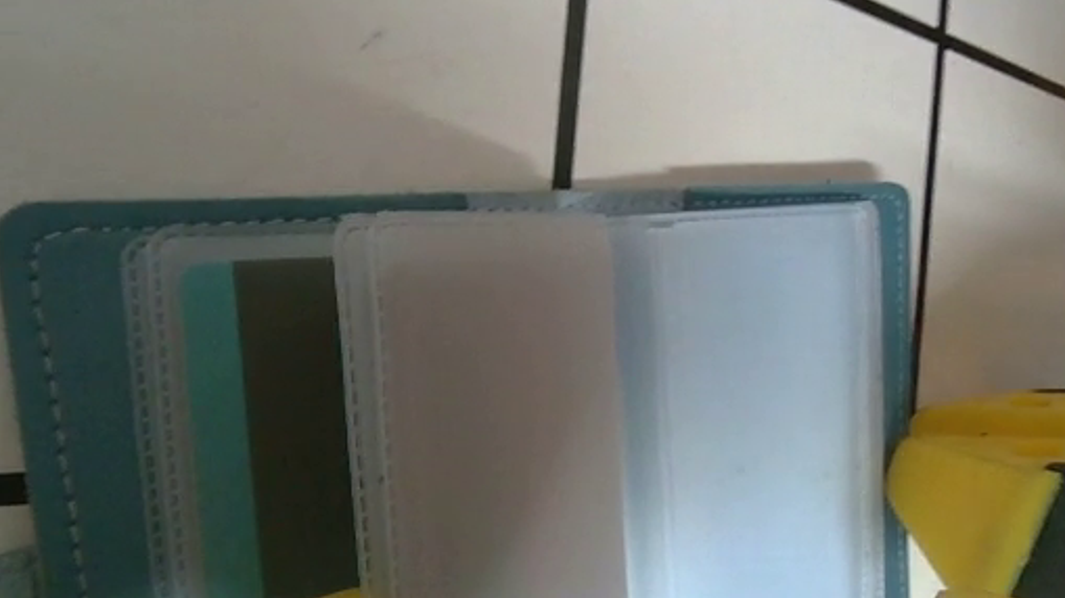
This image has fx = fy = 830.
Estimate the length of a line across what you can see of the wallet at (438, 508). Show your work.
Real size ~ 14.8 cm
Endpoints: (36, 518), (883, 499)
Apparent size = sqrt((883 - 36)**2 + (518 - 499)**2) = 847 px
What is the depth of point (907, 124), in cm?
19.2
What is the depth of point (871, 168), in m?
0.19
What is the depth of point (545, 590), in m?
0.10
